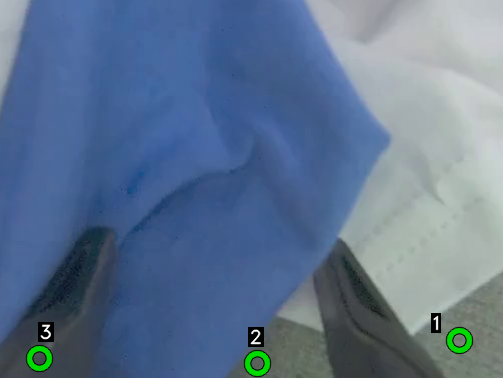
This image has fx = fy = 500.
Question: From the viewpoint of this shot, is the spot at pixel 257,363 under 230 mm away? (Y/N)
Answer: Y

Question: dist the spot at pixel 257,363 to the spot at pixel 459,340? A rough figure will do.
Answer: 41 mm

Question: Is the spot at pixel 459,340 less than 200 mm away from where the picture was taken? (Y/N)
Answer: Y

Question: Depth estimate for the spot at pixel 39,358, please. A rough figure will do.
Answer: 72 mm

